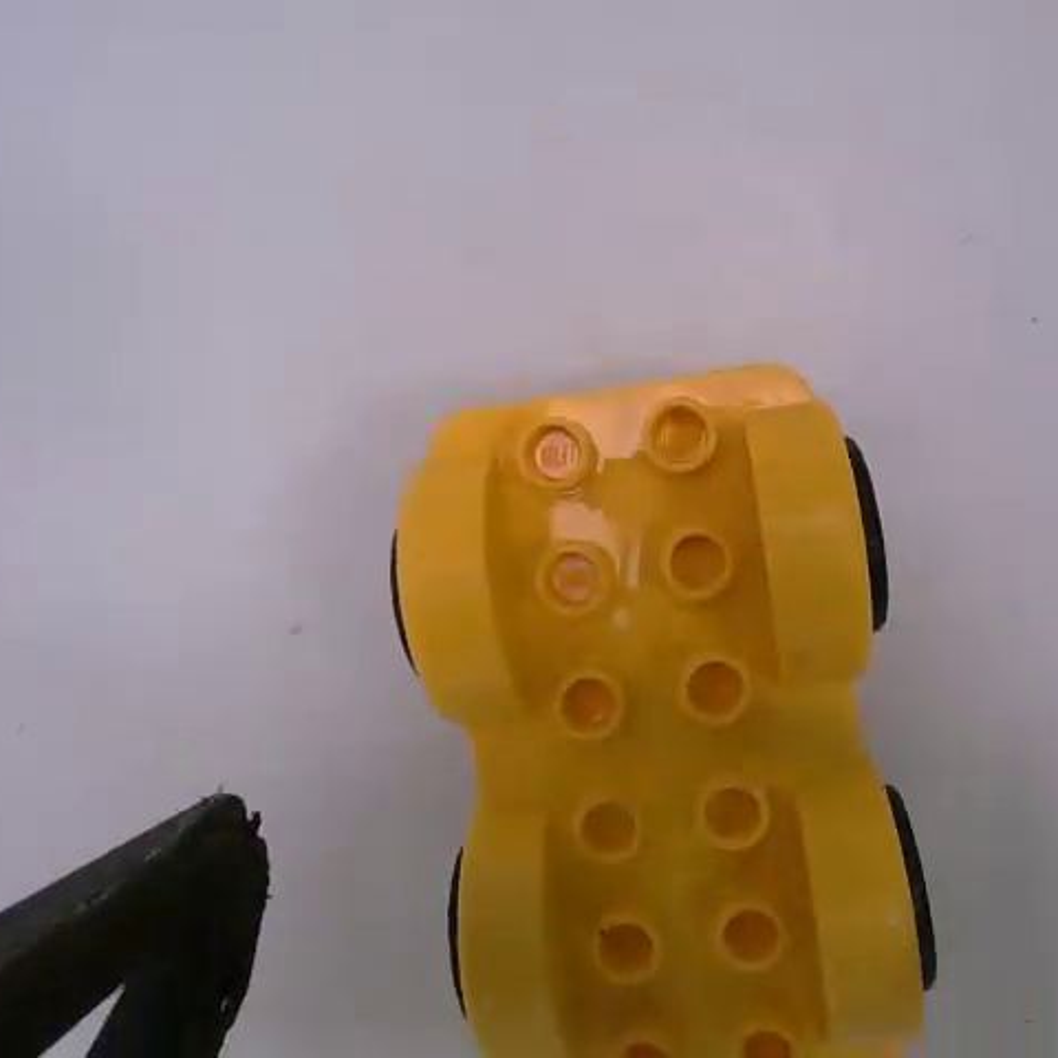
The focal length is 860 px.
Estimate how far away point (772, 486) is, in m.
0.100
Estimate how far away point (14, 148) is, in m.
0.135
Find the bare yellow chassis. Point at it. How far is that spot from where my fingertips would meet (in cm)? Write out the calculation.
Where the fingertips would meet: at (660, 849), depth: about 9.5 cm
Bare yellow chassis: at (664, 750), depth: about 10.8 cm
Forward = object depth - fingertip depth = 10.8 - 9.5 = 1.3 cm
Right of the fingertips: about 0.1 cm
Down from the fingertips: about -0.8 cm
Total distance = sqrt(forward^2 + right^2 + down^2) = sqrt(1.3^2 + 0.1^2 + (-0.8)^2) = 1.5 cm
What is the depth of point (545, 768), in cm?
10.9
